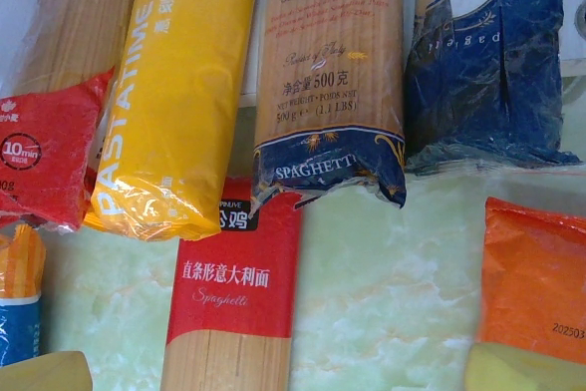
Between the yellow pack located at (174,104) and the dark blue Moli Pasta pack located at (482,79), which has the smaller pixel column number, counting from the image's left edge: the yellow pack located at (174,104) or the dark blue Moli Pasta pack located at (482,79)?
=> the yellow pack
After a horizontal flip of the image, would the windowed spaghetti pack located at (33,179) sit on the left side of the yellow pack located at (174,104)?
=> no
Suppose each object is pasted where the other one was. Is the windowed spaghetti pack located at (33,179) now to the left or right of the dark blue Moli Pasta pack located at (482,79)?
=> right
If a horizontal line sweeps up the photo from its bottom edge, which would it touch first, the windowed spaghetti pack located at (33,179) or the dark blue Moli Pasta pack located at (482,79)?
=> the windowed spaghetti pack
